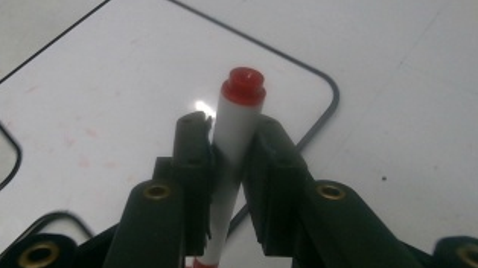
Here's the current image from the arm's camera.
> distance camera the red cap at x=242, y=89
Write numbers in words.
eight centimetres
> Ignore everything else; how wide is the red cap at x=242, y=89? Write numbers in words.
one centimetre
